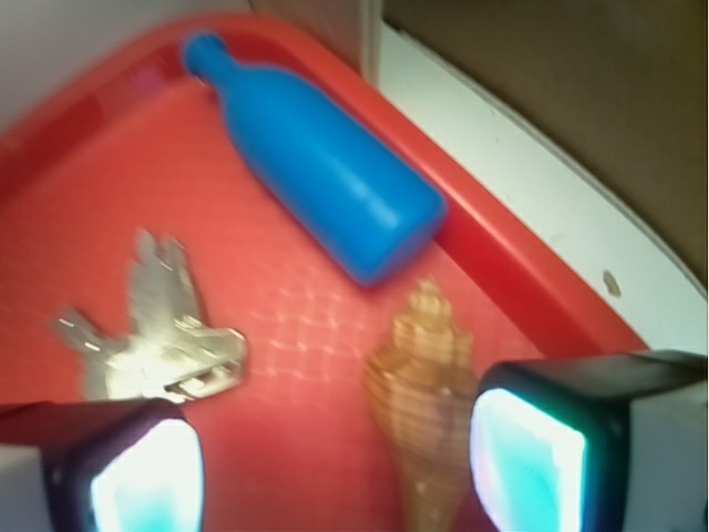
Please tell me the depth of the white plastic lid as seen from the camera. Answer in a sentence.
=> I don't see a white plastic lid.
So how far away from us is the shell in this picture? Answer in a sentence.
=> That's 85 mm.
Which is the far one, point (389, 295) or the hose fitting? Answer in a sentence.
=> There isn't a hose fitting in this view.
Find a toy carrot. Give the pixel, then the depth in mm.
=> There isn't a toy carrot in this view.
